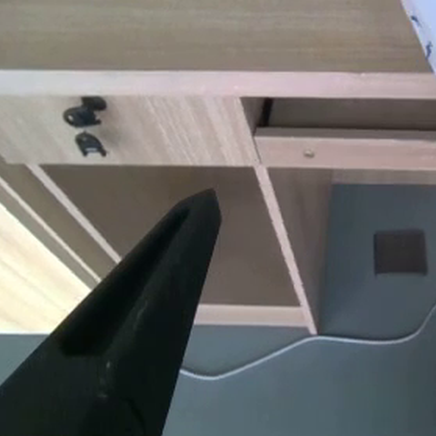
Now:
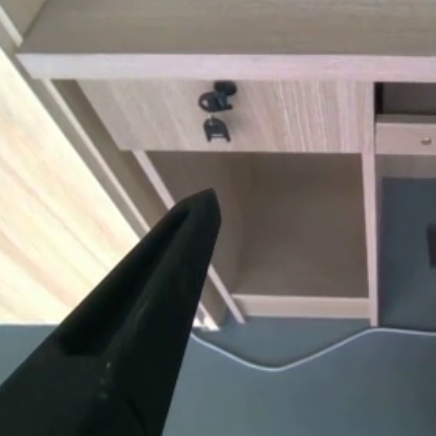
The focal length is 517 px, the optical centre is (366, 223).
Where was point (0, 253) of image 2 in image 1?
out of view
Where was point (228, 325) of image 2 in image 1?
hidden
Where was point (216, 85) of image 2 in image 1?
[83, 100]
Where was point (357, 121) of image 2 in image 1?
[234, 134]
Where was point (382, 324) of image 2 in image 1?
[321, 332]
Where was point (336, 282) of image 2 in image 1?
[263, 290]
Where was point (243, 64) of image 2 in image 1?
[102, 80]
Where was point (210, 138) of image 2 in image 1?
[85, 152]
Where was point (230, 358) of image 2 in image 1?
hidden
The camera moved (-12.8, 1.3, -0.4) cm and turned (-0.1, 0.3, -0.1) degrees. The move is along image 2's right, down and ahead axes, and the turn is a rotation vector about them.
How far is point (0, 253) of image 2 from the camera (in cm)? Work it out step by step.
Same point in image 1: out of view, so can't triangulate
Estimated depth ~ 75.7 cm
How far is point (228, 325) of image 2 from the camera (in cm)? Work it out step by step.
Same point in image 1: hidden, so can't triangulate
Estimated depth ~ 105.4 cm
